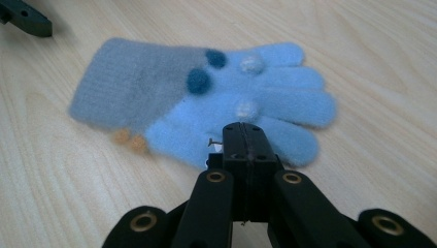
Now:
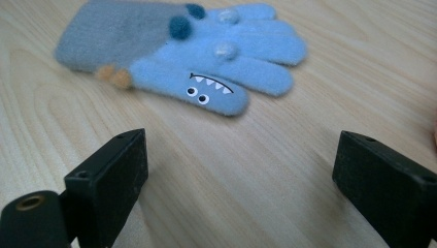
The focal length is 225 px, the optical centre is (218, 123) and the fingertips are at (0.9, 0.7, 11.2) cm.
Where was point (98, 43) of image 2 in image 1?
[113, 103]
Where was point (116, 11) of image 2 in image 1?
[132, 61]
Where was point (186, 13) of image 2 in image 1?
[205, 64]
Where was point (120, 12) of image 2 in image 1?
[135, 63]
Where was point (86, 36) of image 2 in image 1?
[100, 93]
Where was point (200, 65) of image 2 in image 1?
[219, 128]
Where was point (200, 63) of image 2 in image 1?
[219, 125]
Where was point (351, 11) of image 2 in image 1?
[391, 53]
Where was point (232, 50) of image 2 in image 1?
[254, 112]
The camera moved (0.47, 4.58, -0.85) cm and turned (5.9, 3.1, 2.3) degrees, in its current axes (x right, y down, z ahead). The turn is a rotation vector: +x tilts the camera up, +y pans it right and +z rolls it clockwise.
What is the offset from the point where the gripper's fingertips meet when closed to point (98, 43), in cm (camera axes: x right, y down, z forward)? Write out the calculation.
Match in image 1: (113, 103)
Lens distortion: small
With the camera's turn undone = (113, 103) rotated by (-5.9, -3.1, -2.3) degrees = (98, 131)
Shift in y = 131 − 43 = 88 px
Pixels from centre = 131 − 123 = 8 px
Depth = (focal length × move down − pixels from centre × move ahead) ÷ shift = (225 × 4.58 − 8 × (-0.85)) ÷ 88 = (1030.5 − (-6.8)) ÷ 88 = 1037.3 ÷ 88 = 11.8 cm
Right of the camera = (x − centre x) × depth ÷ focal length = (98 − 218) × 11.8 ÷ 225 = -6.3 cm
Down from the camera = (y − centre y) × depth ÷ focal length = (43 − 123) × 11.8 ÷ 225 = -4.2 cm
Offset = (right, down, depth) − fingertips = (-6.3, -4.2, 11.8) − (0.9, 0.7, 11.2) = (-7.2, -4.9, 0.6) cm
Between the fingers? no
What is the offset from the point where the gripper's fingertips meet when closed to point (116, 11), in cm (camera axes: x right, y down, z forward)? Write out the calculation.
Match in image 1: (132, 61)
Lens distortion: small
With the camera's turn undone = (132, 61) rotated by (-5.9, -3.1, -2.3) degrees = (118, 88)
Shift in y = 88 − 11 = 77 px
Pixels from centre = 88 − 123 = -35 px
Depth = (focal length × move down − pixels from centre × move ahead) ÷ shift = (225 × 4.58 − (-35) × (-0.85)) ÷ 77 = (1030.5 − 29.75) ÷ 77 = 1000.75 ÷ 77 = 13.0 cm
Right of the camera = (x − centre x) × depth ÷ focal length = (116 − 218) × 13.0 ÷ 225 = -5.9 cm
Down from the camera = (y − centre y) × depth ÷ focal length = (11 − 123) × 13.0 ÷ 225 = -6.5 cm
Offset = (right, down, depth) − fingertips = (-5.9, -6.5, 13.0) − (0.9, 0.7, 11.2) = (-6.8, -7.2, 1.8) cm
Between the fingers? no
